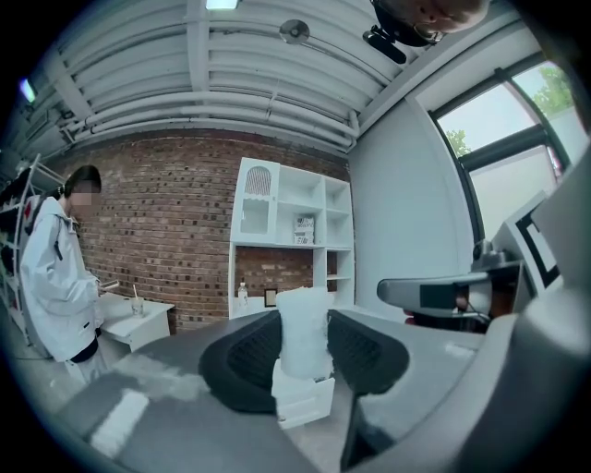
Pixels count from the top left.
Input: Work out whether the spot at pixel (377, 244) or the spot at pixel (400, 228) is the more distant one.
Output: The spot at pixel (377, 244).
Input: distance camera the spot at pixel (348, 308)
Answer in millimeters. Roughly is fine.
Output: 1022 millimeters.
Input: How far back from the lens is the spot at pixel (227, 177) (millimeters)? Roughly is fine.
Output: 1143 millimeters.
Input: For this image, determine the depth of the spot at pixel (225, 309). Answer in millimeters. Roughly is fine.
Output: 1016 millimeters.
Input: Find the distance between the spot at pixel (400, 156) and the camera. Answer in millimeters. Roughly is fine.
Output: 1002 millimeters.
